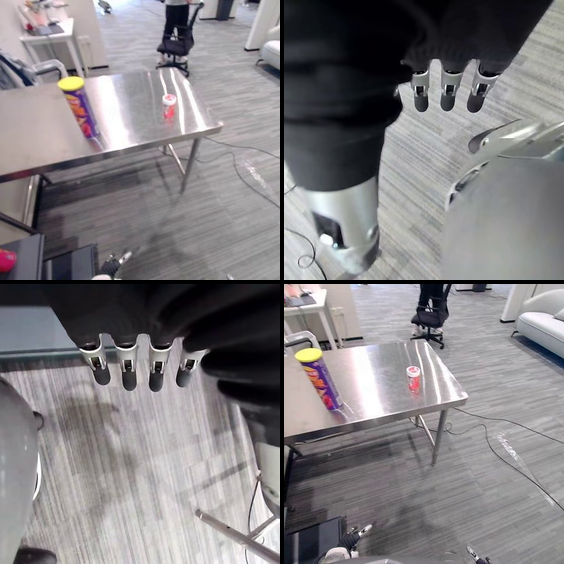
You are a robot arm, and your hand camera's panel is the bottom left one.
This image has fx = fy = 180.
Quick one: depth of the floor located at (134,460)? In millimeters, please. 638 mm
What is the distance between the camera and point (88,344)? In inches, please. 4.3 in
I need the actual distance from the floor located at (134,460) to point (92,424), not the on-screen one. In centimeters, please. 18.8 cm
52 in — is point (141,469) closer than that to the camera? yes
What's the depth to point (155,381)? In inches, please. 6.4 in
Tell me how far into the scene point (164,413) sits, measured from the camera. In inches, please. 27.4 in
